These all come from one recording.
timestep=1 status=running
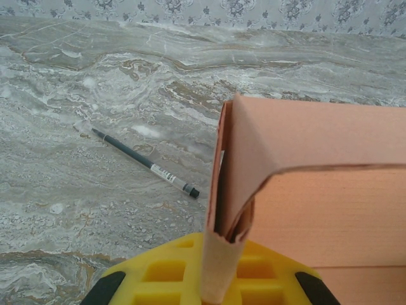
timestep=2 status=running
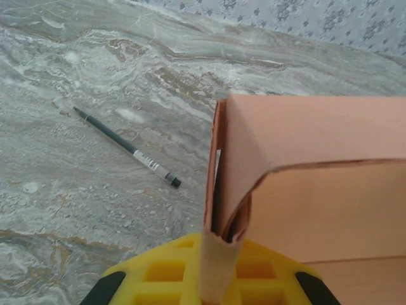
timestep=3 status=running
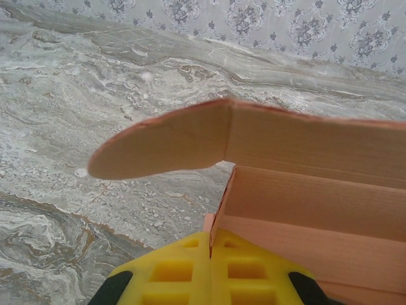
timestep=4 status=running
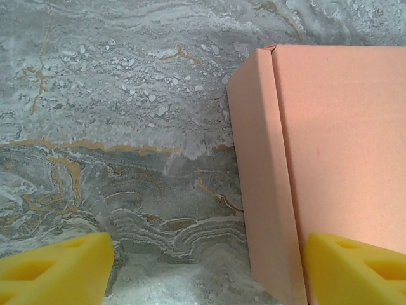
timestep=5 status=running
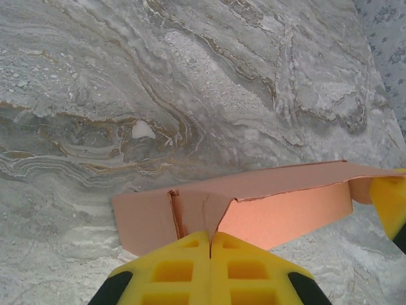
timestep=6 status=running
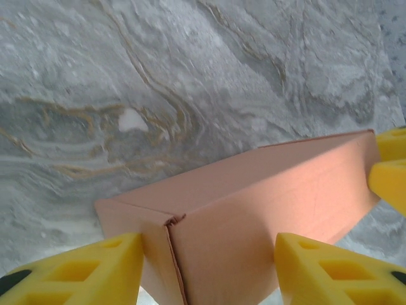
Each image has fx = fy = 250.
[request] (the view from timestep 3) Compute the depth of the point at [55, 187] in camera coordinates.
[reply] It's roughly 20.0 cm from the lens.
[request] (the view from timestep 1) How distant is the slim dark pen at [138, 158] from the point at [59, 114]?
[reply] approx 11.3 cm
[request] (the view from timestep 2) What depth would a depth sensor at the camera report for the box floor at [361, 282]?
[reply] It's 13.0 cm away.
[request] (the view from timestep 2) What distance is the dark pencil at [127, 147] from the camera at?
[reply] It's about 23.9 cm away.
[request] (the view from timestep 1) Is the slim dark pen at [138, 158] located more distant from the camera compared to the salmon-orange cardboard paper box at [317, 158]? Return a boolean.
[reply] true
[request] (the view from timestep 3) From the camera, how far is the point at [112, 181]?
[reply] 21.3 cm.
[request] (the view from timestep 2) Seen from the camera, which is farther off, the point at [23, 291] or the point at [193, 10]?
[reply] The point at [193, 10] is further away.
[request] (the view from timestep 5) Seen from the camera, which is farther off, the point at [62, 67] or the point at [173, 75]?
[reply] The point at [173, 75].
